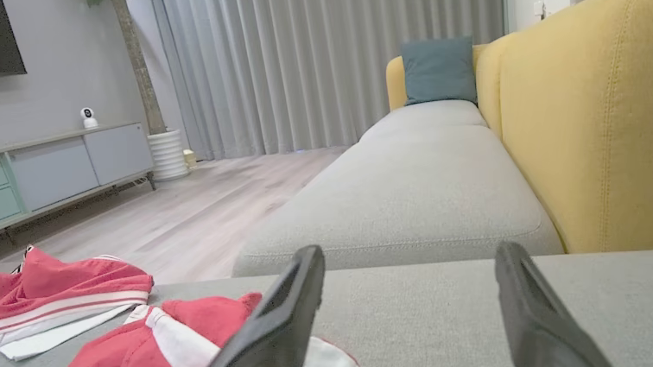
Roughly how far is the surface at column 161, row 45 from the surface at column 484, row 41 in the actual scene in feet? No need to be exact. Write numbers in words. Nine feet.
Work out how far the surface at column 161, row 45 is from the camera's viewpoint. Use feet. No need to be exact. Write numbers in words. Fourteen feet.
At what distance from the camera does the surface at column 484, row 41 appear in feet? No need to be exact. Write numbers in words. Eleven feet.
So how far away from us is the surface at column 446, row 20 in this picture in feet? No need to be exact. Write numbers in words. Twelve feet.
Pick the farther one: the surface at column 183, row 264 or the surface at column 164, row 200. The surface at column 164, row 200.
Check whether the surface at column 608, row 319 lies at a greater depth than the surface at column 596, row 167. Return a boolean. False
